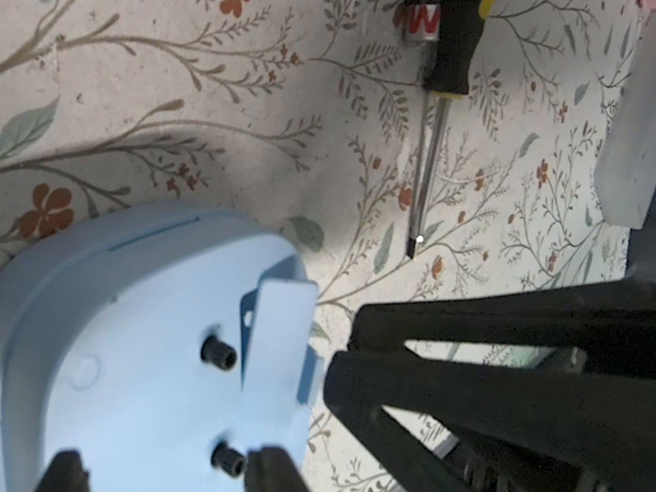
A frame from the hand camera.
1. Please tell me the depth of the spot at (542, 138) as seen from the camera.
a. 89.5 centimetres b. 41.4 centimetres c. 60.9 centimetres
b
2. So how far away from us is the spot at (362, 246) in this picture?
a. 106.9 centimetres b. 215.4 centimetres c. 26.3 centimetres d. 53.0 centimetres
c
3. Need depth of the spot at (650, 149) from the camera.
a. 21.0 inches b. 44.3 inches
a
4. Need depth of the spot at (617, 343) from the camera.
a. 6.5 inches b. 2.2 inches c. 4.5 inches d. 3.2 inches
a
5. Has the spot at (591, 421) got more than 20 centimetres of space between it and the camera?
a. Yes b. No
b
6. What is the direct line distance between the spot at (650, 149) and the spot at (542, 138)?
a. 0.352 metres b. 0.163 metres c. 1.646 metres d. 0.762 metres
b
